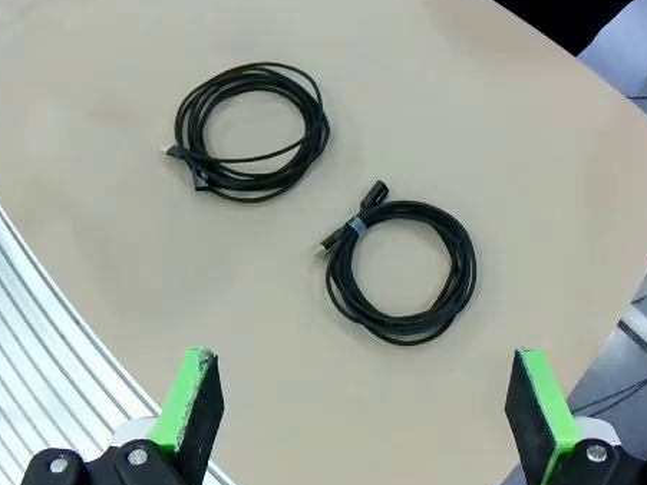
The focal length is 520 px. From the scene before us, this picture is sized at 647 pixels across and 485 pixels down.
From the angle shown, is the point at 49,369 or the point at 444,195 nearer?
the point at 444,195

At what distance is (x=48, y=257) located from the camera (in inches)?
19.90

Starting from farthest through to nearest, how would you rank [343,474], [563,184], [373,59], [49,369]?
1. [49,369]
2. [373,59]
3. [563,184]
4. [343,474]

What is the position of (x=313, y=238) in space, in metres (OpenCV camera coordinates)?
(-0.010, -0.003, 0.500)

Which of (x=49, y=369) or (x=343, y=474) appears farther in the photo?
(x=49, y=369)

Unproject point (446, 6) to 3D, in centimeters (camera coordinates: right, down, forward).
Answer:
(15.0, -29.0, 58.1)

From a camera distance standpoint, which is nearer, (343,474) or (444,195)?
(343,474)

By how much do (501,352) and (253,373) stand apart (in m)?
0.23

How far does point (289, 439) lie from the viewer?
1.457 feet

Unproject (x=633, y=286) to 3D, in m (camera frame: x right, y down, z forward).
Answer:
(0.319, 0.047, 0.470)

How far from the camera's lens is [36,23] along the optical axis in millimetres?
611

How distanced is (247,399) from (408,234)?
217 millimetres

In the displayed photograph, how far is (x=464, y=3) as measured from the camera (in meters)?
0.58

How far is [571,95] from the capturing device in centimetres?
53.9

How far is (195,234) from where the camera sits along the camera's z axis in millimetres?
506

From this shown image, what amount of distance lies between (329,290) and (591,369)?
1108 millimetres

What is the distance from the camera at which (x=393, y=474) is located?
1.414ft

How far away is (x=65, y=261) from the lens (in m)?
0.50

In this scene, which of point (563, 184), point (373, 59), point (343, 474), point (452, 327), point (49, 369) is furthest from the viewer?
point (49, 369)

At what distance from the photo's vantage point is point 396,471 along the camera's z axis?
0.43 m

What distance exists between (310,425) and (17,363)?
0.44m

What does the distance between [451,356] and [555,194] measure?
204 millimetres

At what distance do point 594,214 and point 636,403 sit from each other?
104.2cm
